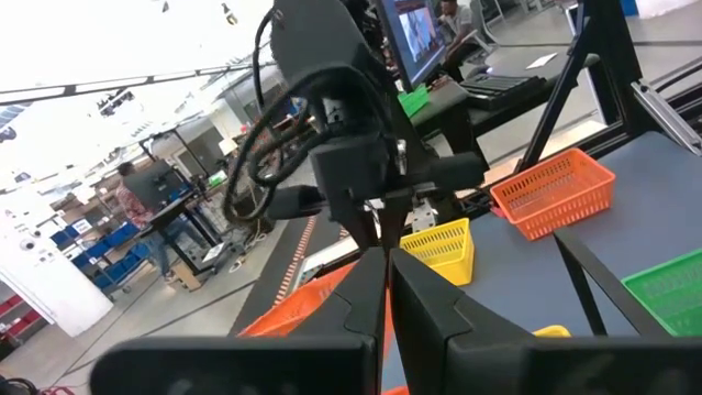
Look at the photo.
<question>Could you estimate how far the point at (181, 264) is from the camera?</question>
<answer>Approximately 366.7 cm.</answer>
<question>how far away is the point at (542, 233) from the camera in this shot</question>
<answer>Roughly 53.6 cm.</answer>
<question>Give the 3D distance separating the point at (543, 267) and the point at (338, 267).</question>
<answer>Looks like 44.6 cm.</answer>
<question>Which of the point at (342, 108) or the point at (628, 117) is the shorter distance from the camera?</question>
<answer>The closer one is the point at (342, 108).</answer>
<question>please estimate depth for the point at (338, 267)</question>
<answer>Estimated at 81.5 cm.</answer>
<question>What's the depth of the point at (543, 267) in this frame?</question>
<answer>It's roughly 48.5 cm from the lens.</answer>
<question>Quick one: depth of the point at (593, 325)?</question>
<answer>Depth: 30.5 cm.</answer>
